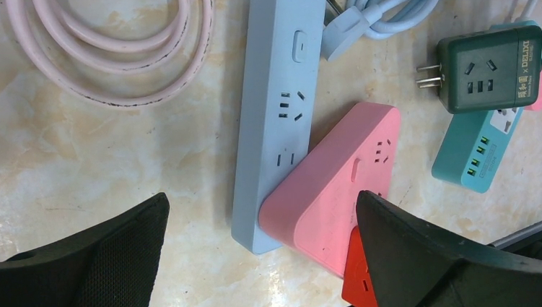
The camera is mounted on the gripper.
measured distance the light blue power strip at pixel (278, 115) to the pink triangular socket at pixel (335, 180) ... 2.1 inches
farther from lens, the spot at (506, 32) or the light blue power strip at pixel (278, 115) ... the spot at (506, 32)
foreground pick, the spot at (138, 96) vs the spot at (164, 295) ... the spot at (138, 96)
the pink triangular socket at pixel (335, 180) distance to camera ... 7.7 inches
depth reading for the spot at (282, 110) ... 7.7 inches
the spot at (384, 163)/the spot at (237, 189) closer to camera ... the spot at (237, 189)
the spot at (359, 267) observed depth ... 8.6 inches
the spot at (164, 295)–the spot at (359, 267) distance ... 5.6 inches
